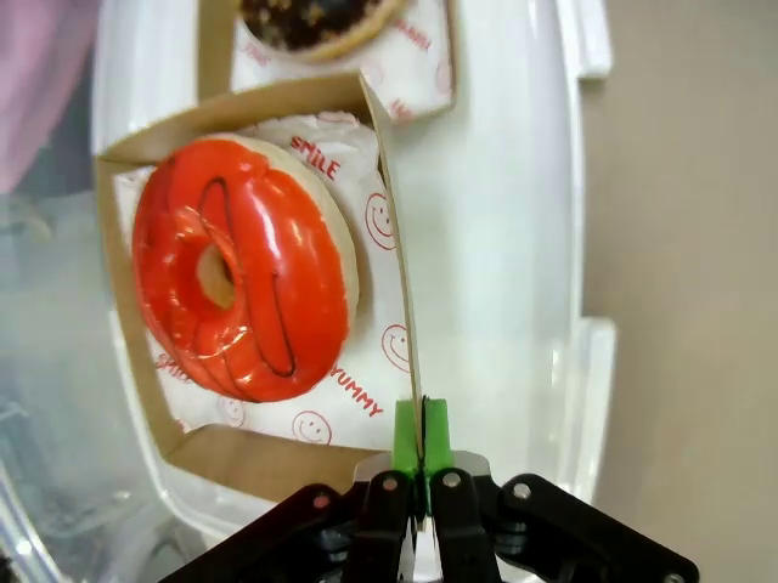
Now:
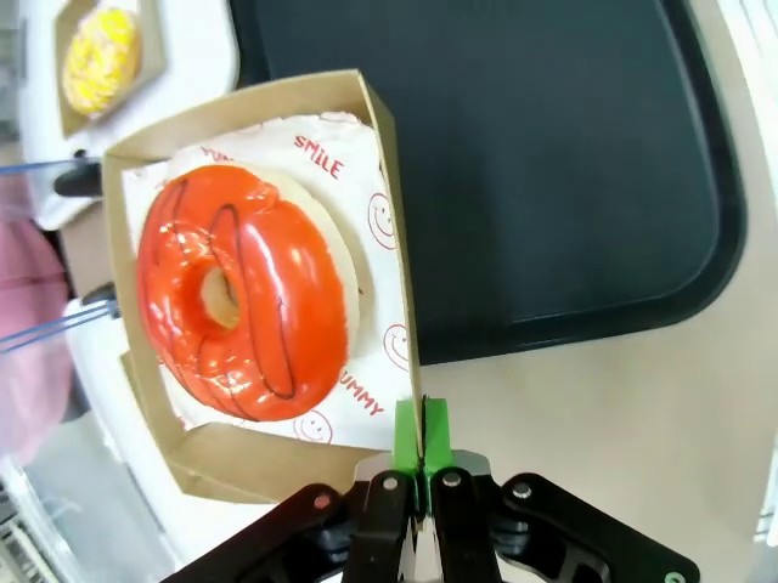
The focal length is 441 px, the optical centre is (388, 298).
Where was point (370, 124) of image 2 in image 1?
moved
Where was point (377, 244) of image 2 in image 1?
moved
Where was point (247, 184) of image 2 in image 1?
moved
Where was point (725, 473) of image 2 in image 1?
out of view
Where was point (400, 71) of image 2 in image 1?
out of view
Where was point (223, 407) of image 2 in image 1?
moved
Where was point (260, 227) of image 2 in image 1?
moved
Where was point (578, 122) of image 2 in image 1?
out of view
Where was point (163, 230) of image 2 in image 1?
moved
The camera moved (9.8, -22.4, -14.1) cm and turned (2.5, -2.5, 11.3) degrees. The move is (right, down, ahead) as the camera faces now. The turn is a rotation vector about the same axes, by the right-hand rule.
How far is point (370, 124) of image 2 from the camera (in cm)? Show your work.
Same point in image 1: it moved, so can't triangulate
Depth by eye ≈ 13.0 cm
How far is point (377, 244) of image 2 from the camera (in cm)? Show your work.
Same point in image 1: it moved, so can't triangulate
Depth by eye ≈ 13.2 cm
